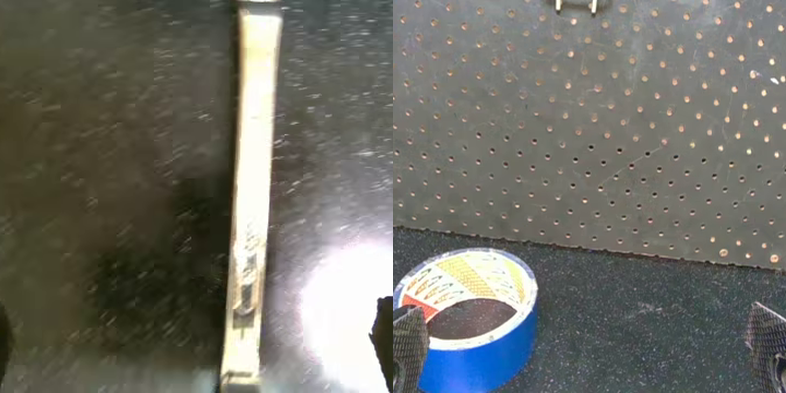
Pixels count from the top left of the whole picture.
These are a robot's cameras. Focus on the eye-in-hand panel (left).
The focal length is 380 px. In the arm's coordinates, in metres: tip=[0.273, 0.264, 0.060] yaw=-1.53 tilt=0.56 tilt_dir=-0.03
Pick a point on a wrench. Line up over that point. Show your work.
Wrench: pixel (252, 183)
Spot straight below the gripper: (186, 285)
Offset right in the picture ≈ 0.025 m
Offset up in the picture ≈ 0.041 m
Picture right, in the arm's axes = (cos(yaw), sin(yaw)) = (cos(-1.53), sin(-1.53)) = (0.041, -0.999)
Picture up, in the arm's axes = (-sin(yaw), cos(yaw)) = (0.999, 0.041)
Move = offset right × picture right + offset up × picture up = 0.025 × (0.041, -0.999) + 0.041 × (0.999, 0.041) = (0.042, -0.023) m
Goal = tip + move = (0.273, 0.264) + (0.042, -0.023) = (0.315, 0.241) m
Length of the move = √(0.042² + (-0.023)²) = 0.048 m
Already lined up (within 0.02 m)? 0.048 ≥ 0.02, so no
